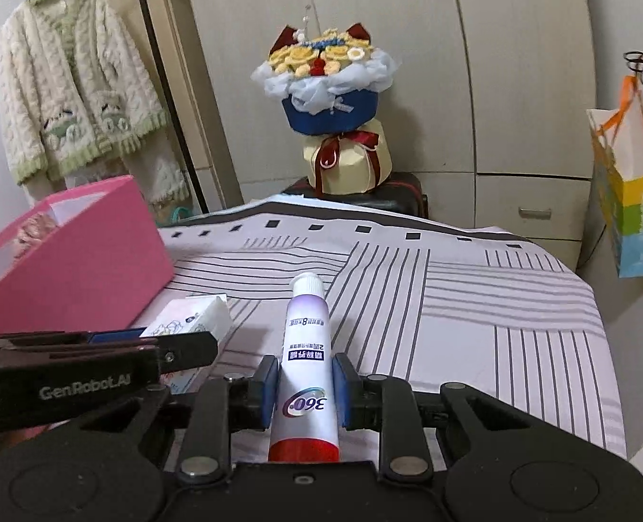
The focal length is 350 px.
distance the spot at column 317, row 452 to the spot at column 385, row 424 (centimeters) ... 3.7
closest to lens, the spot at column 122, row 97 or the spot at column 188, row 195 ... spot at column 122, row 97
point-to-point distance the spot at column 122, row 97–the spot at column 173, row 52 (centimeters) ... 23.7
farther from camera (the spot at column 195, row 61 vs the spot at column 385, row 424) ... spot at column 195, row 61
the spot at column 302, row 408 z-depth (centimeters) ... 11.1
